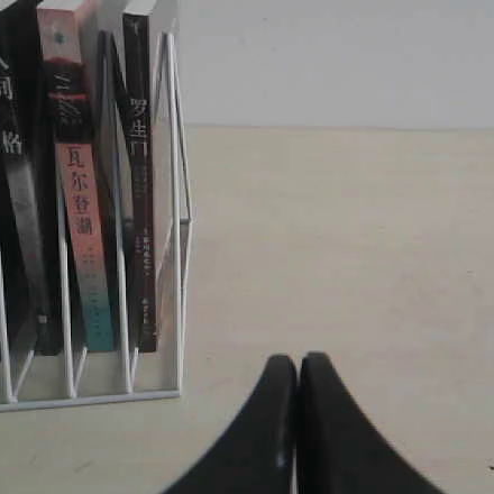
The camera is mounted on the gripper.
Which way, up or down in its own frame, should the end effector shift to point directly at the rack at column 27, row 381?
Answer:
Down
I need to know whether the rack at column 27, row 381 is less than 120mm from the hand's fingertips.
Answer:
No
